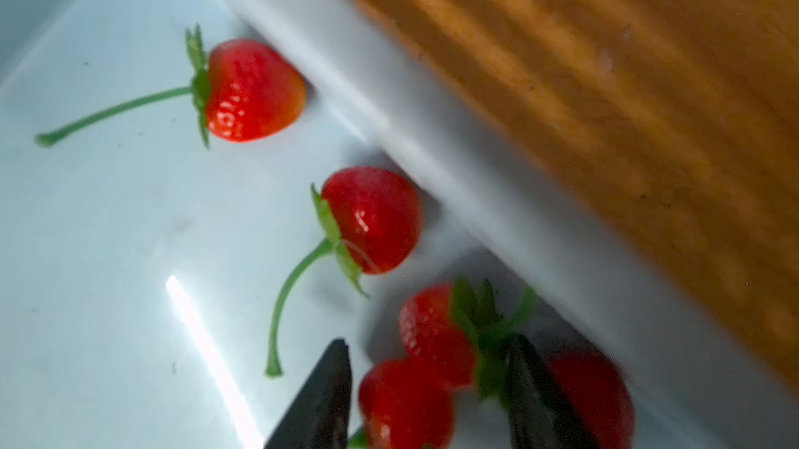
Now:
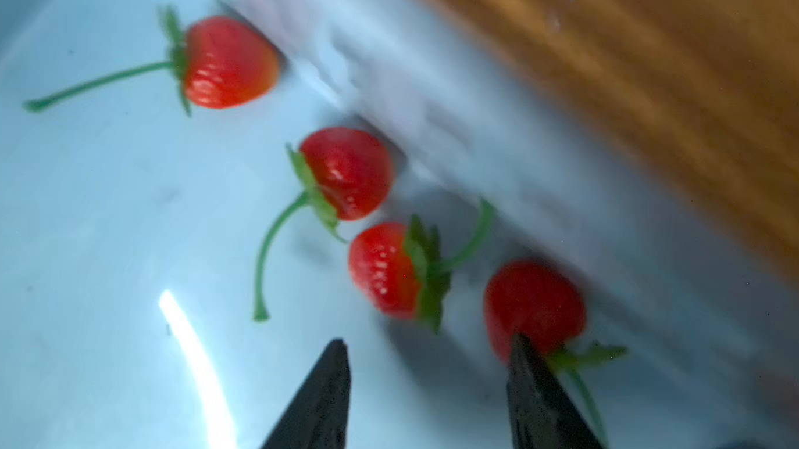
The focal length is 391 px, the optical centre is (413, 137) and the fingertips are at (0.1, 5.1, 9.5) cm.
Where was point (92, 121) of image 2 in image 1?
[106, 148]
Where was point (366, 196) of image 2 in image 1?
[394, 249]
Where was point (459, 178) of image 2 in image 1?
[500, 237]
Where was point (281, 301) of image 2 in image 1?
[295, 351]
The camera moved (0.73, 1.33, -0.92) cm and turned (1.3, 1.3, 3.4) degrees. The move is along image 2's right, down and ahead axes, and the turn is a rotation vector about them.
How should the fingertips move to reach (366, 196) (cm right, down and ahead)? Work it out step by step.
In image 1: (394, 249)
Lens distortion: small
Without the rotation = (394, 249) rotated by (-1.3, -1.3, -3.4) degrees = (392, 260)
Parallax in y = 260 - 196 = 64 px
Pixels from centre = 260 - 137 = 123 px
Depth = (focal length * move down - pixels from centre * move ahead) / parallax = (391 * 1.33 - 123 * (-0.92)) / 64 = (520.03 - (-113.16)) / 64 = 633.19 / 64 = 9.9 cm
Right of the camera = (x - centre x) * depth / focal length = (366 - 413) * 9.9 / 391 = -1.2 cm
Down from the camera = (y - centre y) * depth / focal length = (196 - 137) * 9.9 / 391 = 1.5 cm
Offset = (right, down, depth) - fingertips = (-1.2, 1.5, 9.9) - (0.1, 5.1, 9.5) = (-1.3, -3.6, 0.4) cm
Between the fingers? no
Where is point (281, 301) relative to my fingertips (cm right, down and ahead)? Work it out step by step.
In image 1: (295, 351)
Lens distortion: small
Without the rotation = (295, 351) rotated by (-1.3, -1.3, -3.4) degrees = (297, 371)
Parallax in y = 371 - 301 = 70 px
Pixels from centre = 371 - 137 = 234 px
Depth = (focal length * move down - pixels from centre * move ahead) / parallax = (391 * 1.33 - 234 * (-0.92)) / 70 = (520.03 - (-215.28)) / 70 = 735.31 / 70 = 10.5 cm
Right of the camera ~ -3.5 cm
Down from the camera ~ 4.1 cm
Offset = (right, down, depth) - fingertips = (-3.5, 4.1, 10.5) - (0.1, 5.1, 9.5) = (-3.6, -1.0, 1.0) cm
Between the fingers? maybe
